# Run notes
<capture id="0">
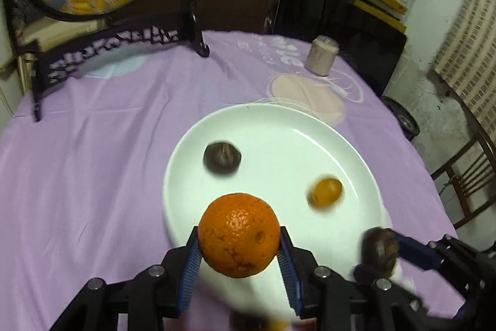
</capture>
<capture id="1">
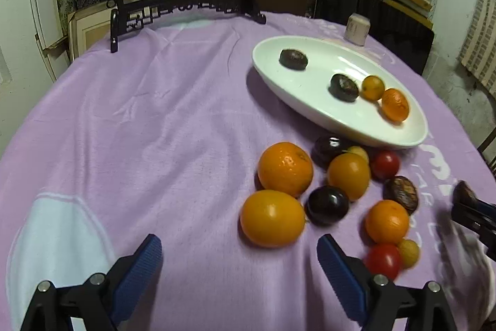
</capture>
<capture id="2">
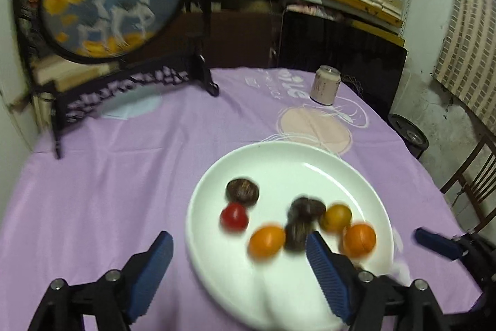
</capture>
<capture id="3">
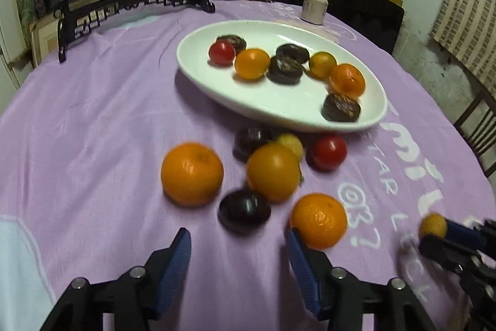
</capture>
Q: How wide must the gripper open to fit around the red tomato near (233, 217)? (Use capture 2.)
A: ~3.0 cm
